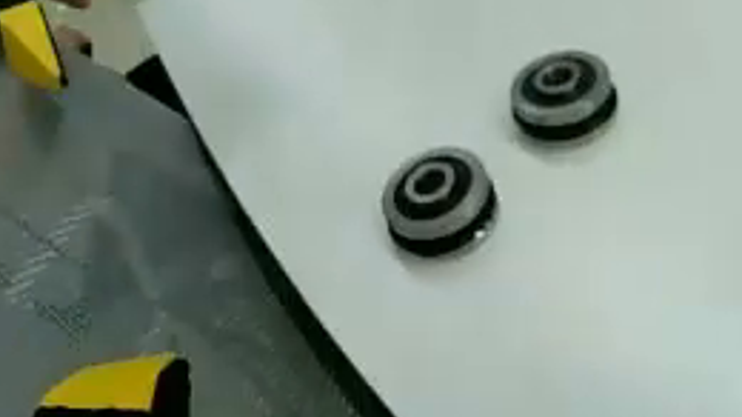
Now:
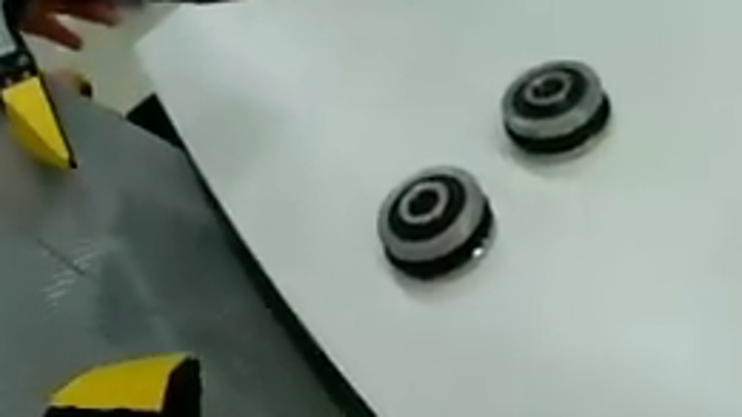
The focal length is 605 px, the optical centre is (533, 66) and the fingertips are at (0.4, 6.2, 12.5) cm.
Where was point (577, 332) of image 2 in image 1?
[579, 329]
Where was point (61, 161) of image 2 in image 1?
[57, 92]
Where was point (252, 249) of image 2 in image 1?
[252, 219]
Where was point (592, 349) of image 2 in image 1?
[593, 349]
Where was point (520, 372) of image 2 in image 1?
[518, 364]
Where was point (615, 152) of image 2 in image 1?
[621, 143]
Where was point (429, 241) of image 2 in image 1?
[433, 220]
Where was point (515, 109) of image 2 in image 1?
[523, 96]
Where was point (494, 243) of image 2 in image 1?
[497, 226]
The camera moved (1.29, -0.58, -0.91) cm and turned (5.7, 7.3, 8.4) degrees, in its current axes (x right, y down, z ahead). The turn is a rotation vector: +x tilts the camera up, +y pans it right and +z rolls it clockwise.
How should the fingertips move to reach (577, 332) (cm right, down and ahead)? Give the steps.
Match in image 1: (579, 329)
Lens distortion: too large to triangulate
Depth by eye ~ 18.0 cm
Right of the camera ~ 1.4 cm
Down from the camera ~ 8.5 cm
Offset = (right, down, depth) - fingertips = (1.4, 8.5, 18.0) - (0.4, 6.2, 12.5) = (1.0, 2.3, 5.5) cm
Is that point where the fingertips would close? no
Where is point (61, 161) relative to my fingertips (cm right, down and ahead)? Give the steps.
Match in image 1: (57, 92)
Lens distortion: too large to triangulate
Depth by eye ~ 18.2 cm
Right of the camera ~ -18.5 cm
Down from the camera ~ 3.7 cm
Offset = (right, down, depth) - fingertips = (-18.5, 3.7, 18.2) - (0.4, 6.2, 12.5) = (-18.9, -2.5, 5.7) cm
Is that point where the fingertips would close? no
